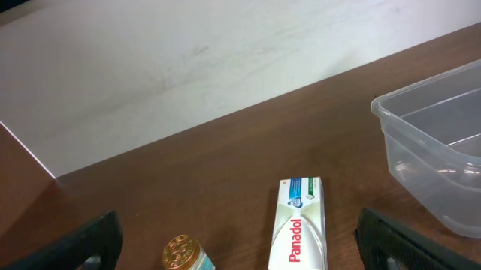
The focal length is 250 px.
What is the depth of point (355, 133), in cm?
39.2
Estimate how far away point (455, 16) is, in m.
0.573
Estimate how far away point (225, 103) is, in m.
0.621
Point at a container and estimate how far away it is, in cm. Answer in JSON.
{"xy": [184, 256], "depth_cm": 22.9}
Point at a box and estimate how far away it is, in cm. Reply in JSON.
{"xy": [297, 247], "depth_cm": 23.3}
